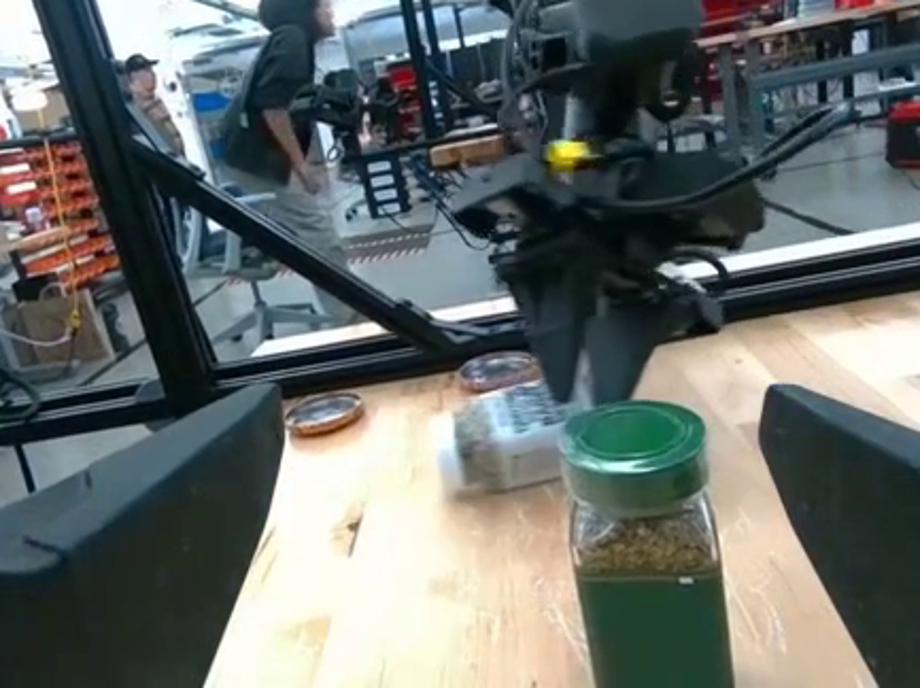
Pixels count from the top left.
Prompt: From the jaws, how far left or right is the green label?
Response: right: 4.6 cm

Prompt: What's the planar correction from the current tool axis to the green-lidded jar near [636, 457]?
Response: right: 4.0 cm and down: 5.4 cm

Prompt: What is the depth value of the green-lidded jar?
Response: about 19.6 cm

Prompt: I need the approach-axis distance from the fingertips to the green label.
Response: about 5.9 cm

